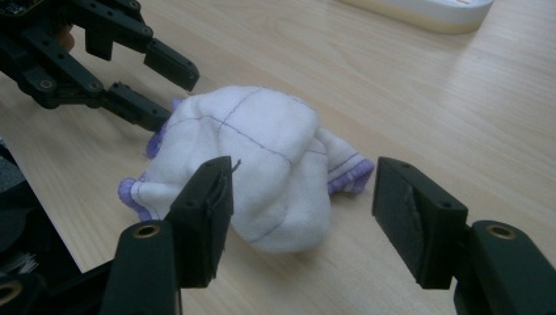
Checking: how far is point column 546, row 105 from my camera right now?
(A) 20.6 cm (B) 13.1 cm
(A)

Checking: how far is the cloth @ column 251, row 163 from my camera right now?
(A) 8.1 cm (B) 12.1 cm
(B)

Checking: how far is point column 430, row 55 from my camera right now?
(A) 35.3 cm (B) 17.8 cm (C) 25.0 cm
(C)

